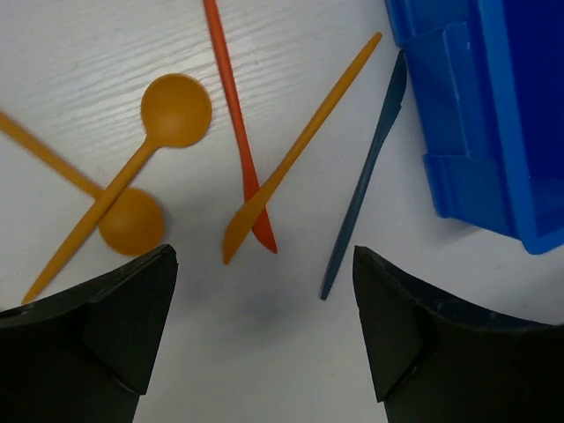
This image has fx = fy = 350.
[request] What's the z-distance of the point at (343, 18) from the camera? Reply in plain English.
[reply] The point at (343, 18) appears at a camera distance of 22.8 cm.
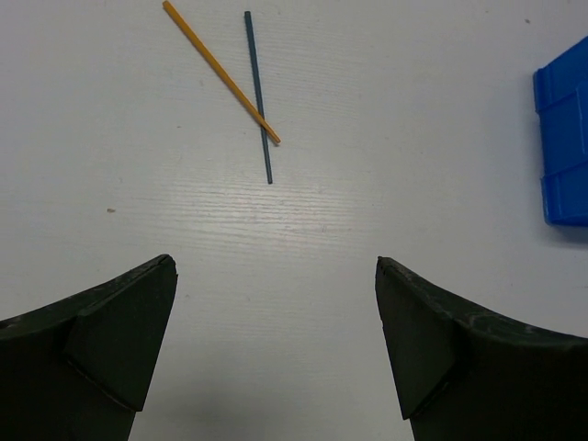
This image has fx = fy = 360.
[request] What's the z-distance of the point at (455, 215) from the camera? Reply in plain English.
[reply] The point at (455, 215) appears at a camera distance of 38.0 cm.
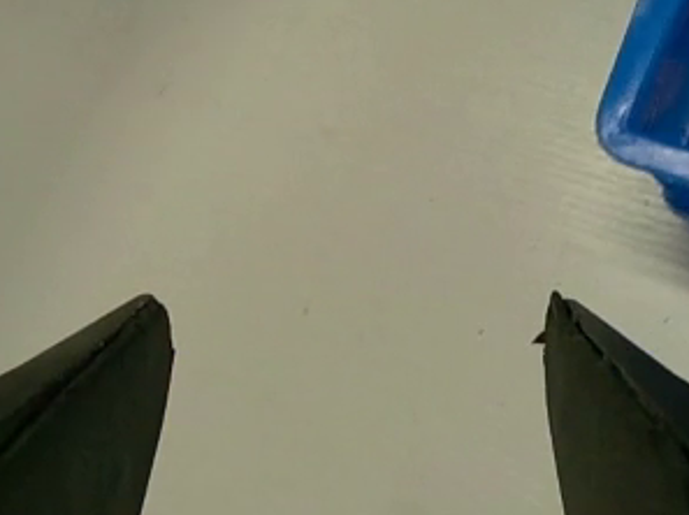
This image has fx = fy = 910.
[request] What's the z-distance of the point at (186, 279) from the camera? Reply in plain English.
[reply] The point at (186, 279) appears at a camera distance of 42.7 cm.
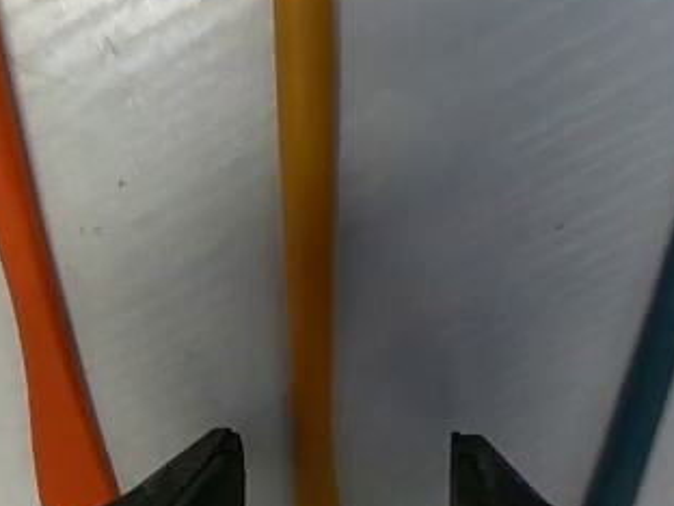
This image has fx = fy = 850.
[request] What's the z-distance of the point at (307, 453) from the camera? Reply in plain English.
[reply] The point at (307, 453) appears at a camera distance of 15.0 cm.
